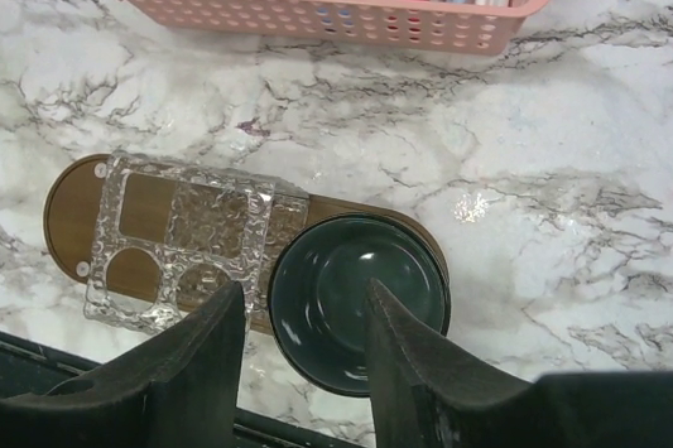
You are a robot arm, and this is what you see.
How far off is the tray @ (72, 202) from the hand's fingertips? Tell me briefly.
=> approx 29.8 cm
Relative to the gripper, how far over to the left or right is the dark green cup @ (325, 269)? Tell me briefly.
=> For the dark green cup: 0.8 cm right.
How much distance separates the camera from the dark green cup? Tell me briefly.
=> 32.2 cm.
